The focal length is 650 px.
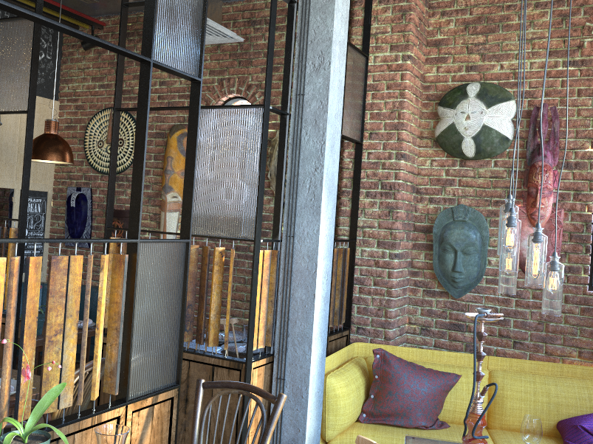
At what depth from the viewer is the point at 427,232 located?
4.60 metres

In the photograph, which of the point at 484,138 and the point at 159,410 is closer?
the point at 159,410

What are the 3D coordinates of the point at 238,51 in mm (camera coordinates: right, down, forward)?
(-485, -1408, 5307)

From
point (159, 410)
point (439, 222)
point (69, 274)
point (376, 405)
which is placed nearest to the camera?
point (69, 274)

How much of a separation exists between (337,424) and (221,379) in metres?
0.76

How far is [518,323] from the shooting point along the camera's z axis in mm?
4336

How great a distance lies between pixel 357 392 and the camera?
379 centimetres

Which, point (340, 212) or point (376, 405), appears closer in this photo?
point (376, 405)

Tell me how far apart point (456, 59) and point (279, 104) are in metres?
1.38

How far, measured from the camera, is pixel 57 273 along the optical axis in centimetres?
204

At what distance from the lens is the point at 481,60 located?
14.7 ft

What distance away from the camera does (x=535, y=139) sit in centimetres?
426

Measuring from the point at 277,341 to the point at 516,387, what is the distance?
62.2 inches

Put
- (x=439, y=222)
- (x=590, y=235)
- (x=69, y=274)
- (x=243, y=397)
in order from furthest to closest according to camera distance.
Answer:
(x=439, y=222)
(x=590, y=235)
(x=243, y=397)
(x=69, y=274)

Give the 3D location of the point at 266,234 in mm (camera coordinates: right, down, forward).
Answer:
(-241, 96, 5141)

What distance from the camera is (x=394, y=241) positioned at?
433 cm

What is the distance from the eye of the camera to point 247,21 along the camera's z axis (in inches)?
207

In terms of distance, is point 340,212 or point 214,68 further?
point 214,68

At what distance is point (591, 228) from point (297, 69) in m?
2.18

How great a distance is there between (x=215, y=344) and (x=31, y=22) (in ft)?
7.54

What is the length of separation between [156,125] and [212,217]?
2.61 m

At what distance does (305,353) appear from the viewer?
332 cm

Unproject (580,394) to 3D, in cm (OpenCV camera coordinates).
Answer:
(166, 101, 394)
